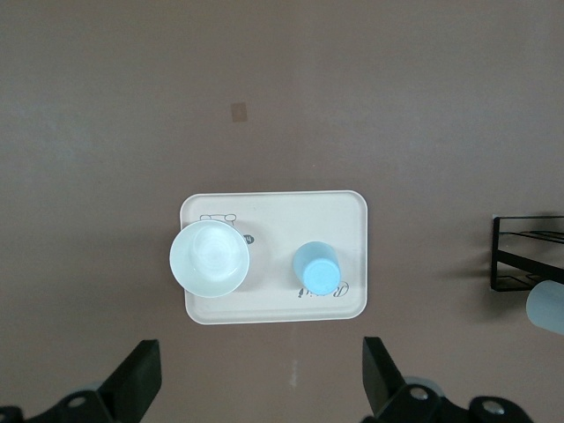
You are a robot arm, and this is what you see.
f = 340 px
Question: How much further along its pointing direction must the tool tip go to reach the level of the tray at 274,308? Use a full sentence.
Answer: To be level with the tray at 274,308, the gripper must still advance 41 cm.

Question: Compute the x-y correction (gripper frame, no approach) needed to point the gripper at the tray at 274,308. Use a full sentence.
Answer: Move the gripper 1 cm to the left and 13 cm down.

